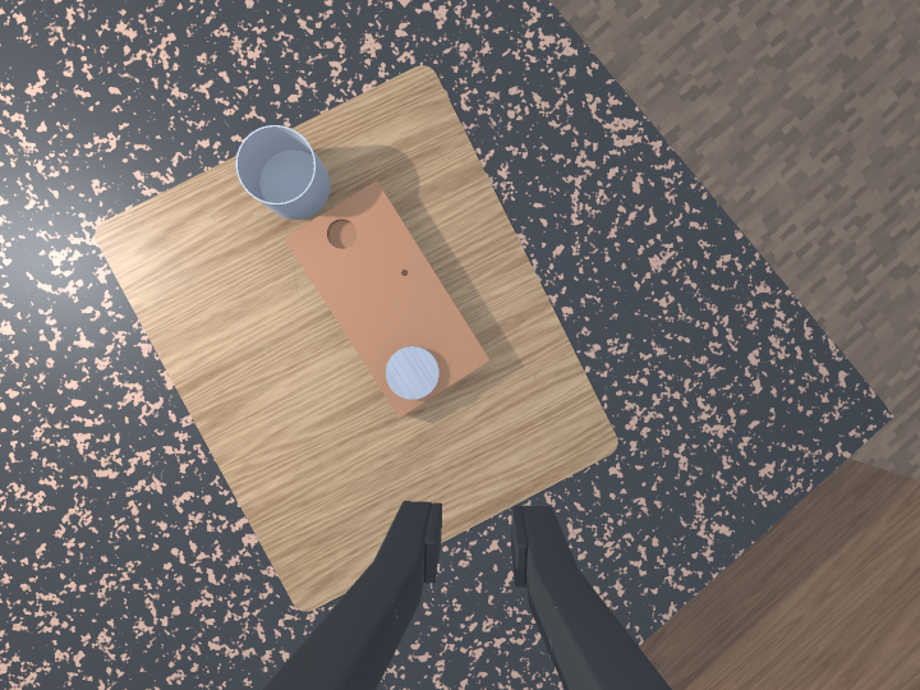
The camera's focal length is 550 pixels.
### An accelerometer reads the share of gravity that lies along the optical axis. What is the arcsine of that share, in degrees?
87°

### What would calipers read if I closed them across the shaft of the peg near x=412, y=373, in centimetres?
4.5 centimeters

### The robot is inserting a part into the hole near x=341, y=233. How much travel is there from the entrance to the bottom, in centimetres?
0.8 centimeters

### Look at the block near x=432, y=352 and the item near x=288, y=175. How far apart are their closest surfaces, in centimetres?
0.9 centimeters

